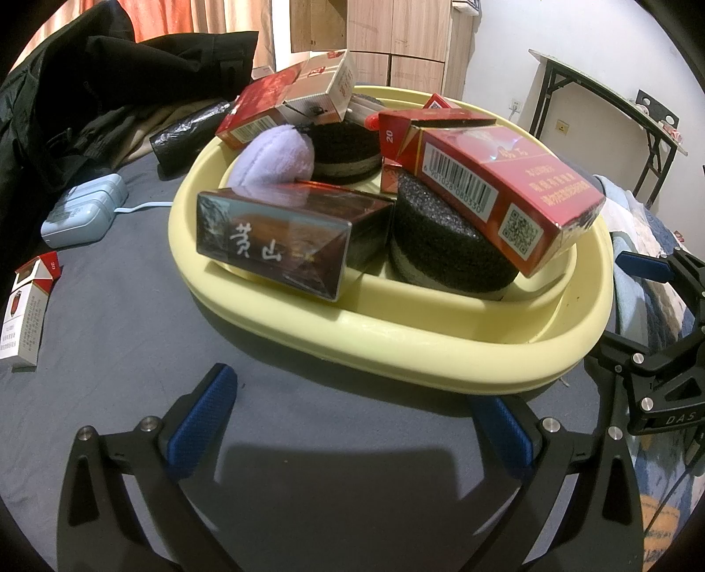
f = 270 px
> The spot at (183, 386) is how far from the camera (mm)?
Close to 98 mm.
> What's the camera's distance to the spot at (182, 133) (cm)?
Somewhere near 18.7 cm.
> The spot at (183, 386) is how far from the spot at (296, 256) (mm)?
About 84 mm.
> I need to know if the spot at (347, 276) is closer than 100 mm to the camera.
Yes
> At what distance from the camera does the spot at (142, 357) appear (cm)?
It's roughly 10.5 cm from the lens.
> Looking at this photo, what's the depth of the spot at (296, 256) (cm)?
The depth is 6.5 cm.
